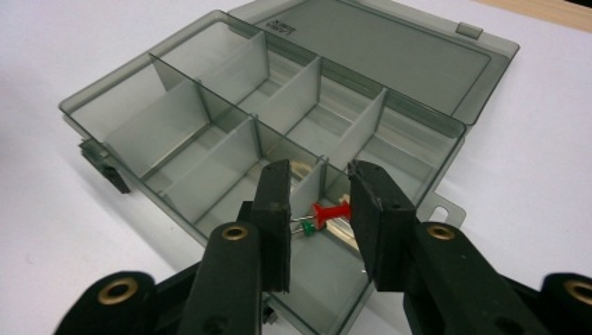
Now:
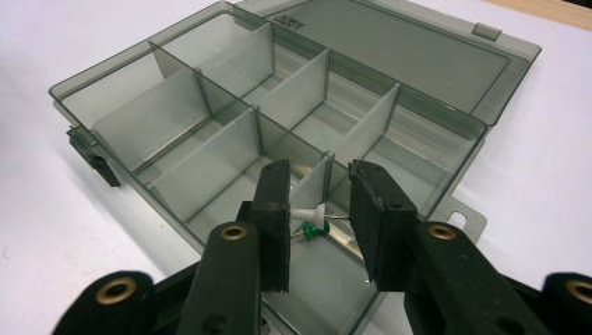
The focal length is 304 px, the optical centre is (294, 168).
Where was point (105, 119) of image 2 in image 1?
[115, 132]
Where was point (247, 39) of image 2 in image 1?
[243, 49]
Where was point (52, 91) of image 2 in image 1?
[62, 106]
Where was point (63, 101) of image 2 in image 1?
[72, 114]
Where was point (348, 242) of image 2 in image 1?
[345, 235]
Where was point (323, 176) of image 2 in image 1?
[319, 178]
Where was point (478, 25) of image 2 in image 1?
[460, 25]
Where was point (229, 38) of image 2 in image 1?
[225, 44]
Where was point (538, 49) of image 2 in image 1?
[516, 47]
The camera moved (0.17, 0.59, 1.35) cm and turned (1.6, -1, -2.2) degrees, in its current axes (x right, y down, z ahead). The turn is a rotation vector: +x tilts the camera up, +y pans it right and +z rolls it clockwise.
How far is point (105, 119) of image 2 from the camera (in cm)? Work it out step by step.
Match in image 1: (115, 132)
Lens distortion: small
Without the rotation = (115, 132) rotated by (-1.6, 1, 2.2) degrees = (124, 134)
Shift in x = 124 − 105 = 19 px
Pixels from centre = 124 − 294 = -170 px
Depth = (focal length × move right − pixels from centre × move ahead) / shift = (304 × 0.17 − (-170) × 1.35) / 19 = (51.68 − (-229.5)) / 19 = 281.18 / 19 = 14.8 cm
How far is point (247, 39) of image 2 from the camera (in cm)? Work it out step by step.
Match in image 1: (243, 49)
Lens distortion: small
Without the rotation = (243, 49) rotated by (-1.6, 1, 2.2) degrees = (253, 57)
Shift in y = 57 − 39 = 18 px
Pixels from centre = 57 − 168 = -111 px
Depth = (focal length × move down − pixels from centre × move ahead) / shift = (304 × 0.59 − (-111) × 1.35) / 18 = (179.36 − (-149.85)) / 18 = 329.21 / 18 = 18.3 cm
